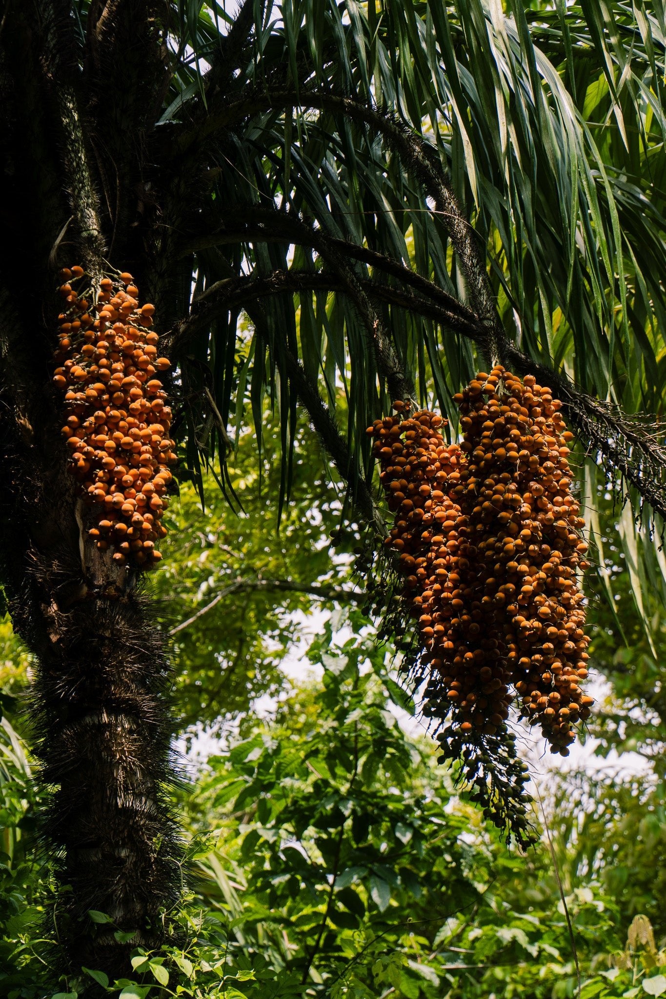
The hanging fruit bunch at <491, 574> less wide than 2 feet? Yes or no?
Yes
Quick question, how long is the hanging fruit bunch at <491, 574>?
3.1 feet
